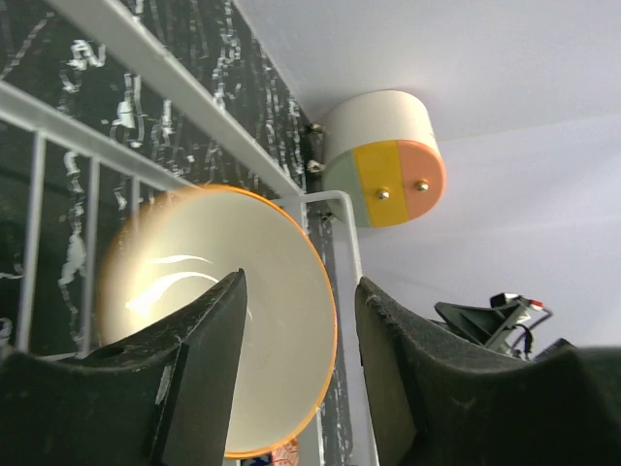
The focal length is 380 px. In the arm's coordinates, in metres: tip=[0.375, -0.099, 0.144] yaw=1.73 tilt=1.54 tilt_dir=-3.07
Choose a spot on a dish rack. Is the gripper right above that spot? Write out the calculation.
Dish rack: pixel (104, 19)
Spot straight below the gripper: (40, 316)
Error right in the image ≈ -0.094 m (measured in the arm's xy plane; from this camera angle, the point appears right of the landing spot)
Error up in the image ≈ 0.036 m
Image right, in the arm's axes = (cos(yaw), sin(yaw)) = (cos(1.73), sin(1.73)) = (-0.159, 0.987)
Image up, in the arm's axes = (-sin(yaw), cos(yaw)) = (-0.987, -0.159)
Move = error right × image right + error up × image up = -0.094 × (-0.159, 0.987) + 0.036 × (-0.987, -0.159) = (-0.021, -0.099) m
Target = tip + move = (0.375, -0.099) + (-0.021, -0.099) = (0.354, -0.198) m
Length of the move = √((-0.021)² + (-0.099)²) = 0.101 m
Lined up (within 0.02 m)? 0.101 ≥ 0.02, so no
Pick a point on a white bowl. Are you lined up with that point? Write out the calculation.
White bowl: pixel (218, 230)
Spot straight below the gripper: (40, 316)
Error right in the image ≈ 0.011 m
Error up in the image ≈ 0.042 m
Image right, in the arm's axes = (cos(yaw), sin(yaw)) = (cos(1.73), sin(1.73)) = (-0.159, 0.987)
Image up, in the arm's axes = (-sin(yaw), cos(yaw)) = (-0.987, -0.159)
Move = error right × image right + error up × image up = 0.011 × (-0.159, 0.987) + 0.042 × (-0.987, -0.159) = (-0.043, 0.004) m
Target = tip + move = (0.375, -0.099) + (-0.043, 0.004) = (0.332, -0.095) m
Length of the move = √((-0.043)² + 0.004²) = 0.043 m
Lined up (within 0.02 m)? 0.043 ≥ 0.02, so no
